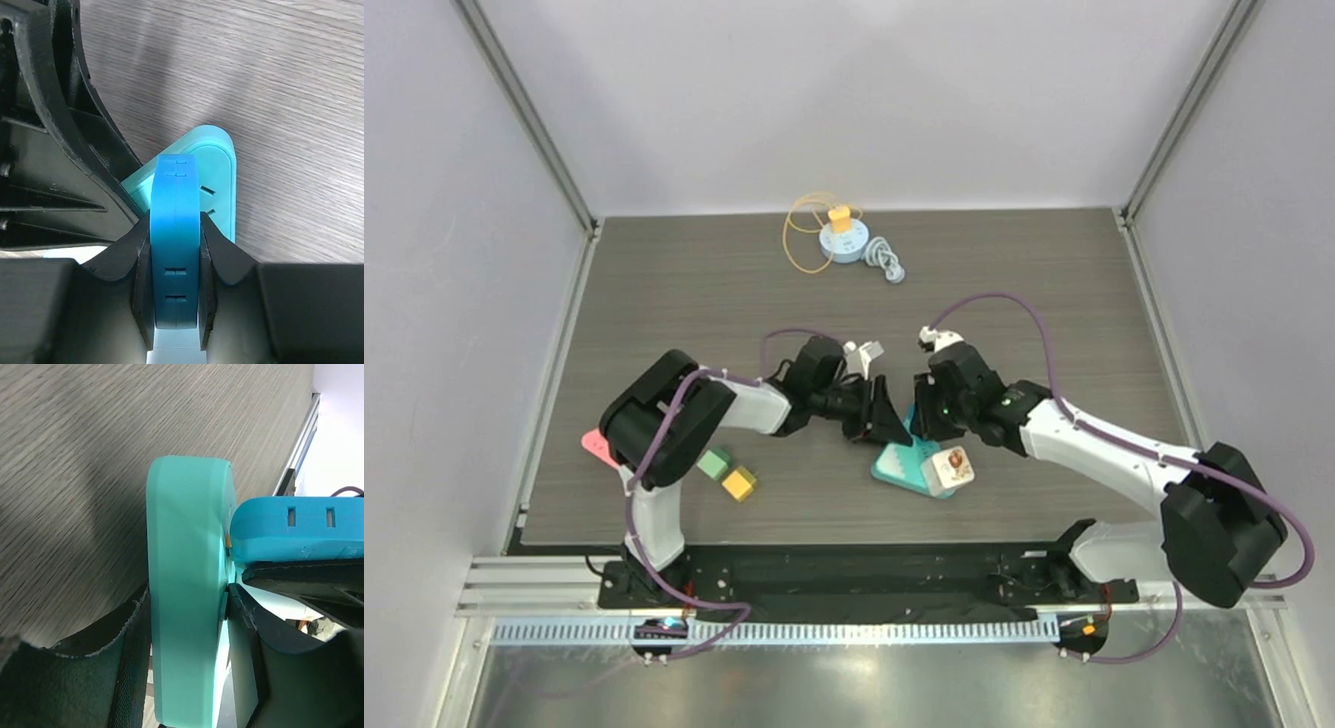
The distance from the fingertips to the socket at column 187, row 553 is 3.7 centimeters.
